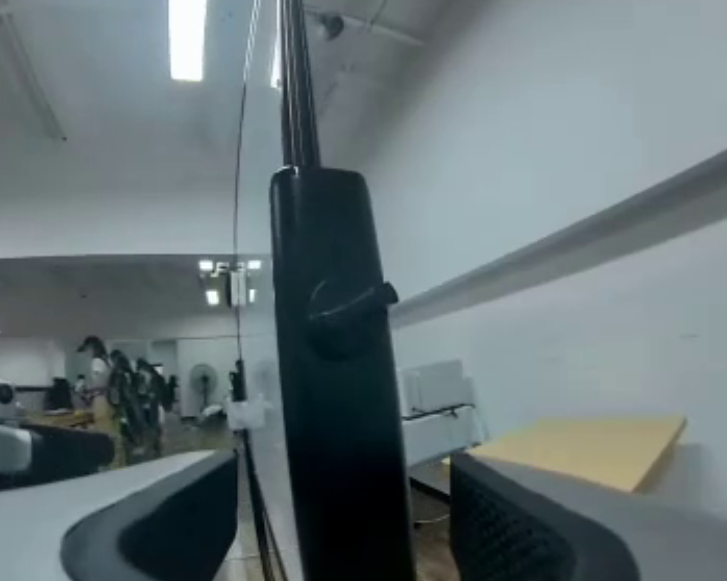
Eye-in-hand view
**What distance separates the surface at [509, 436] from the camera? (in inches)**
46.7 in

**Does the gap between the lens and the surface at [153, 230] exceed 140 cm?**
Yes

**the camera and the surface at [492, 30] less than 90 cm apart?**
No

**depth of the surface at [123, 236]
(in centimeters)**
240.0 cm

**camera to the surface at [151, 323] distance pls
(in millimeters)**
4075 mm

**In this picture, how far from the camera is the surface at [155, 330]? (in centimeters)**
408.3 cm

